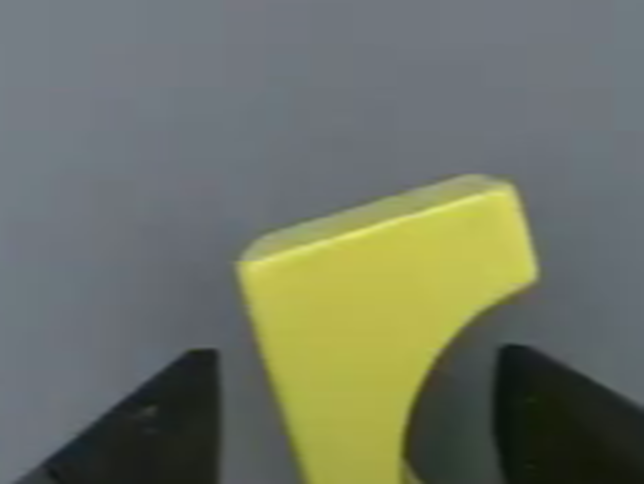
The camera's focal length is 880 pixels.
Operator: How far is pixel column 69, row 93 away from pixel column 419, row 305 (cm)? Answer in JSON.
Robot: {"result_cm": 5.9}
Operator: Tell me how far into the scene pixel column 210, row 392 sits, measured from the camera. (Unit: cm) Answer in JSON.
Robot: {"result_cm": 9.1}
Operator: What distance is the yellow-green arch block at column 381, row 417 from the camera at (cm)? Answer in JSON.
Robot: {"result_cm": 9.0}
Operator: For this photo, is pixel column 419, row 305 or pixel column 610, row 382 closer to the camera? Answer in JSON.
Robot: {"result": "pixel column 419, row 305"}
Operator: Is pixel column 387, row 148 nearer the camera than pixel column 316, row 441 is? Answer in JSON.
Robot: {"result": false}
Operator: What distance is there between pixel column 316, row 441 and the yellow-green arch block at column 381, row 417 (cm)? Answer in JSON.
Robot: {"result_cm": 0.7}
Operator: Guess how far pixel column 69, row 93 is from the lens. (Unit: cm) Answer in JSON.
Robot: {"result_cm": 11.7}
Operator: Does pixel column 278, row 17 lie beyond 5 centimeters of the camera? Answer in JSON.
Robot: {"result": true}
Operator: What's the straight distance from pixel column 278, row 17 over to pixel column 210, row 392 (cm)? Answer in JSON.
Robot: {"result_cm": 5.2}
